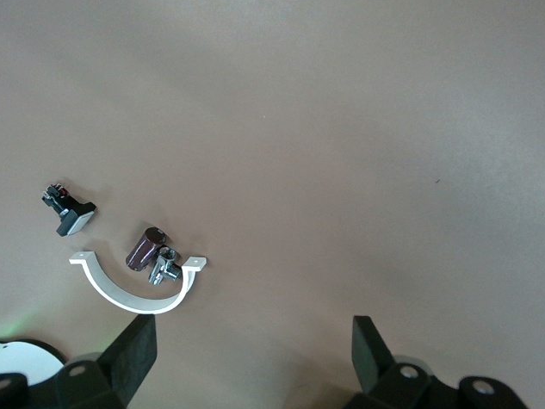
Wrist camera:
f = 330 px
Along the camera's viewing axis, the surface at (71, 230) is 44.4 cm out.
Looking through the camera, the surface at (210, 89) is about 36.7 cm away.
Of the surface at (387, 278) and the surface at (281, 380), the lower depth value goes to the surface at (387, 278).
The distance between the lens and the surface at (529, 43) is 30.6 cm.
The real-world distance between the surface at (239, 312) and the surface at (71, 230) is approximately 25.6 cm.
